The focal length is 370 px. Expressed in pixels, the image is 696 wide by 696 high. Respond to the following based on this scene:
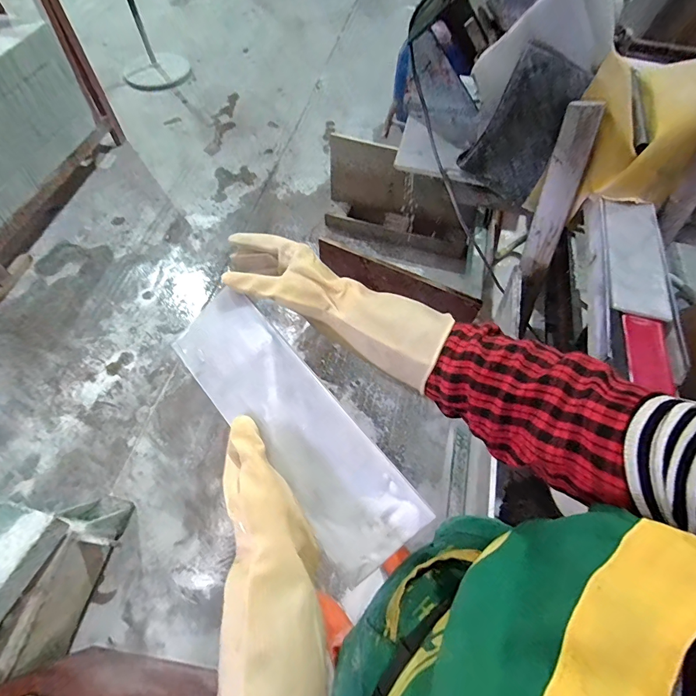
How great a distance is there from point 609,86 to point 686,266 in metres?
0.885

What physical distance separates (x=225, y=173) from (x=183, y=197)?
232mm

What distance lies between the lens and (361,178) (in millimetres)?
1539

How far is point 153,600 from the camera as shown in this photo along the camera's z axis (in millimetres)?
1035

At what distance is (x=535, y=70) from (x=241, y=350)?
2.379 ft

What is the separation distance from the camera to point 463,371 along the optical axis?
31.1 cm

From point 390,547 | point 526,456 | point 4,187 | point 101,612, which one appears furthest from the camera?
point 4,187

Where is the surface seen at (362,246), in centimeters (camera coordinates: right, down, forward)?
(6.6, -45.3, 167.0)

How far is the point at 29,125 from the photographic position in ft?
4.565

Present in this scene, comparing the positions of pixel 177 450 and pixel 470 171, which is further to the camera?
pixel 177 450

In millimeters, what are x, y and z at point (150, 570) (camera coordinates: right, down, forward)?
(-559, 630, 1062)

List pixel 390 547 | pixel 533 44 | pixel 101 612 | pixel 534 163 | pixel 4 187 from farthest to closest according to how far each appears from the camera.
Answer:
pixel 4 187 → pixel 101 612 → pixel 534 163 → pixel 533 44 → pixel 390 547

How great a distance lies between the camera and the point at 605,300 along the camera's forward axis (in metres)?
0.678

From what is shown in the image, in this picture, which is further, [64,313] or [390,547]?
[64,313]

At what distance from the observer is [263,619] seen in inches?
10.81

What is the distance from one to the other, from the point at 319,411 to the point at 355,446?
0.046 m

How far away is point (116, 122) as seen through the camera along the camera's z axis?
69.86 inches

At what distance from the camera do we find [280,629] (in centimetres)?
27.5

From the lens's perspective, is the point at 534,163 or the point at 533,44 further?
the point at 534,163

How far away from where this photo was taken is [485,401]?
0.992 ft

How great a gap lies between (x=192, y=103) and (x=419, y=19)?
5.592 ft

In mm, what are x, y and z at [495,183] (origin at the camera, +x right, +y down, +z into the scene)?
(330, -367, 836)

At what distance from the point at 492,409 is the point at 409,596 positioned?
0.196 meters
